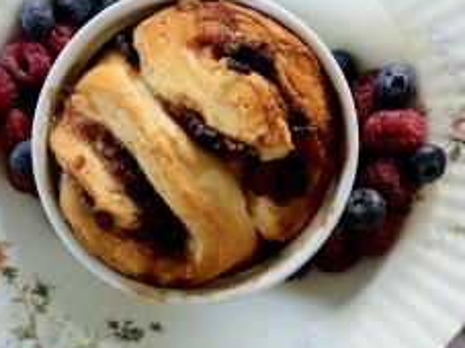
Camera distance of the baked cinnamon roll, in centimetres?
51.0 centimeters

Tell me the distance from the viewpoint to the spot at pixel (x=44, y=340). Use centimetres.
55.1 centimeters

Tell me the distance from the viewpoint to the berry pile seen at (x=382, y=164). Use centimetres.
55.3 centimeters

